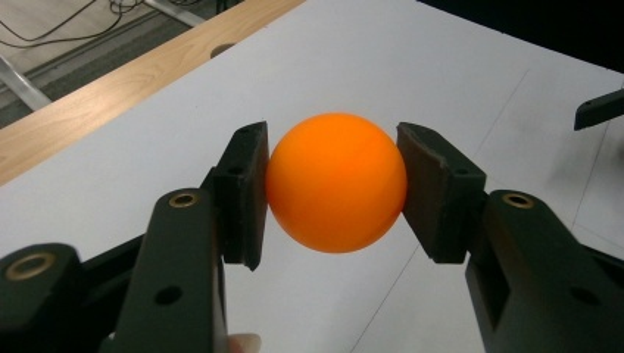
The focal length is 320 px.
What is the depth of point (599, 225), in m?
0.262
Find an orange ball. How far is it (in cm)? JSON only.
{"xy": [336, 177], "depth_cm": 9.0}
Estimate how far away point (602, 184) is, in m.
0.287
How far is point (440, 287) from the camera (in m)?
0.229
